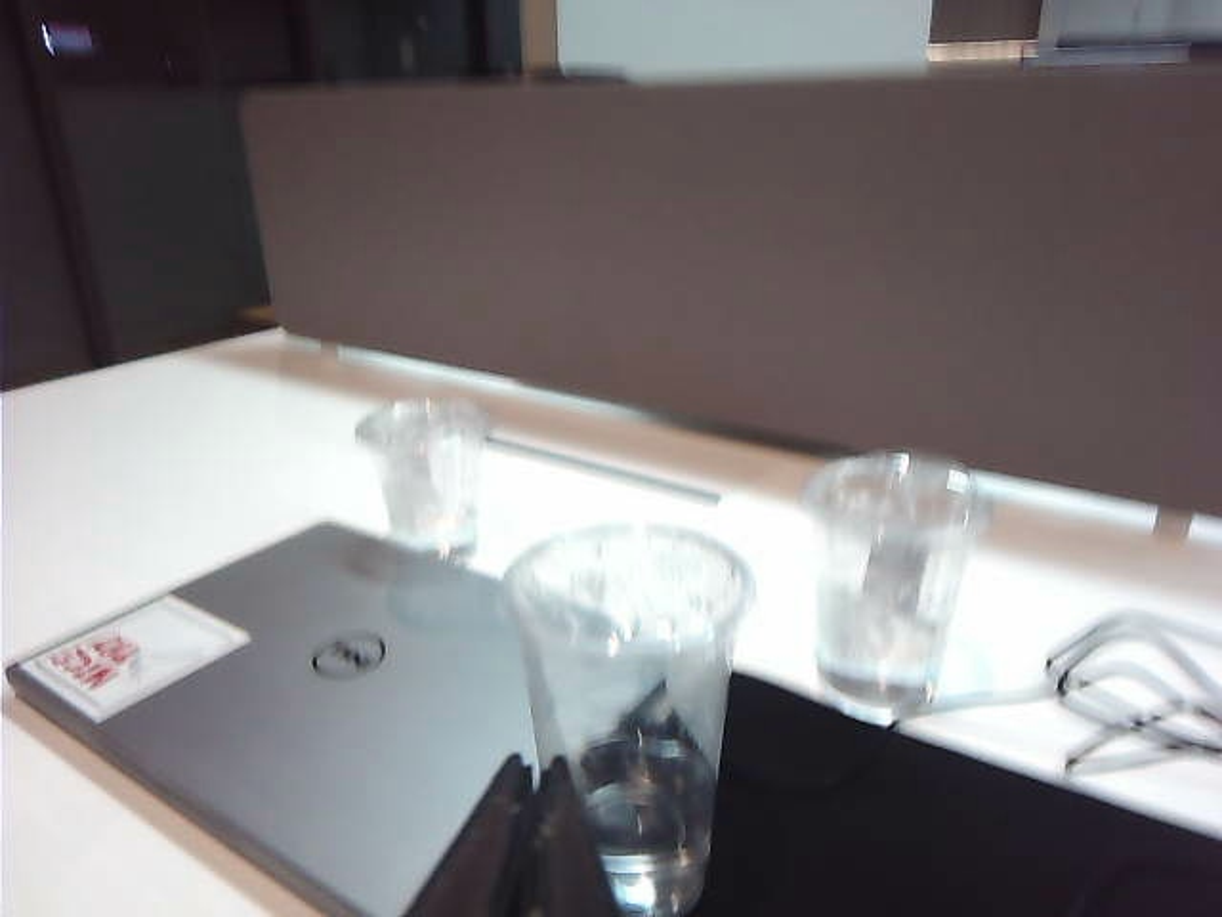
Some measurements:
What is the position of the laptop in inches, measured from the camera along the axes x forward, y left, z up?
18.4, 6.4, -5.1
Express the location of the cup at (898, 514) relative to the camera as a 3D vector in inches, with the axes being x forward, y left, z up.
17.1, -5.4, -1.2
